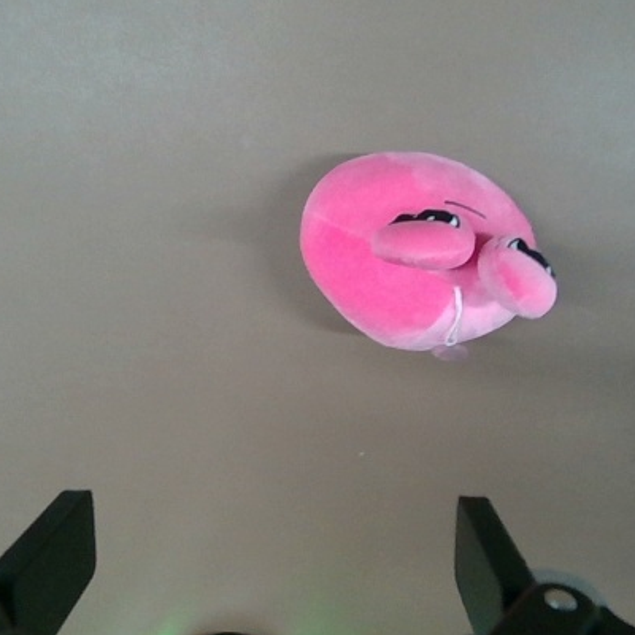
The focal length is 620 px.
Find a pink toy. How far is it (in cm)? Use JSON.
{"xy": [416, 246], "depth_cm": 36.4}
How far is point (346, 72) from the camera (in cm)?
52.1
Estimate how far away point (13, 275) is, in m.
0.574
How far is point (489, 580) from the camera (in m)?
0.121
